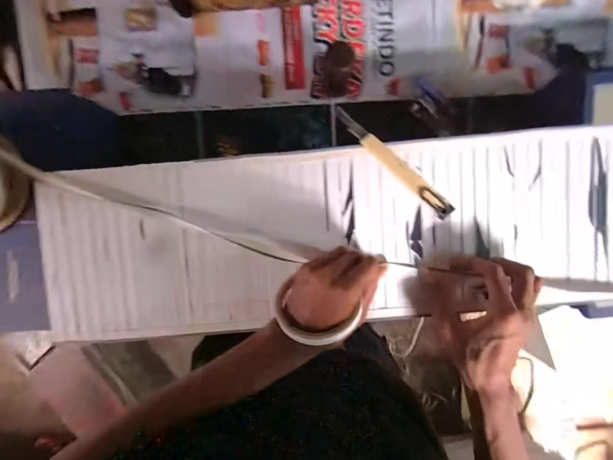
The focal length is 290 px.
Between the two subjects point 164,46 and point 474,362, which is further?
point 164,46

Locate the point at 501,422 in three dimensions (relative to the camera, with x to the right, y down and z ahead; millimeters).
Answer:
(192, 189, 280)

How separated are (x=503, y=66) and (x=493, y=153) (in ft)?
0.81

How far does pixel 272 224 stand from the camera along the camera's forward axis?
1.111 ft

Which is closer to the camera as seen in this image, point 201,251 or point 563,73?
point 201,251

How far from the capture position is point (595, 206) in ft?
1.08

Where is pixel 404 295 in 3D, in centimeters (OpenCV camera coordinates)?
(11.7, 7.8, 34.1)

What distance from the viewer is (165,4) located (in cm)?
45.5

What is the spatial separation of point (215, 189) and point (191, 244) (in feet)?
0.23

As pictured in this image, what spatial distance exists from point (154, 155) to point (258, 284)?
11.56 inches

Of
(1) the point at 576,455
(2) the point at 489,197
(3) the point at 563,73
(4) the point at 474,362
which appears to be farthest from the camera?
(1) the point at 576,455

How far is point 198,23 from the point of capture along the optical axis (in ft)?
1.50

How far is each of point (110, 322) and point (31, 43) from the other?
460mm

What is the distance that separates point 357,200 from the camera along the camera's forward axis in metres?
0.33

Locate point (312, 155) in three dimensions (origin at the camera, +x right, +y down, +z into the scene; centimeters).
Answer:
(0.7, -8.6, 33.2)

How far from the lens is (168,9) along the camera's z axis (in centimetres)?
45.6

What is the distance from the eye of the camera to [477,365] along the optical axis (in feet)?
0.93

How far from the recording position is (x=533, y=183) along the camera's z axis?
328 millimetres

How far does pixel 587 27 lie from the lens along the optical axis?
18.10 inches

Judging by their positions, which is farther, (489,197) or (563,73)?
(563,73)

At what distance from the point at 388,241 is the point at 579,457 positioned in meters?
1.60

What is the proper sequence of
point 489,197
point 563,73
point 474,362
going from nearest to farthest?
point 474,362 → point 489,197 → point 563,73

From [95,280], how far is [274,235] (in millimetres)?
222
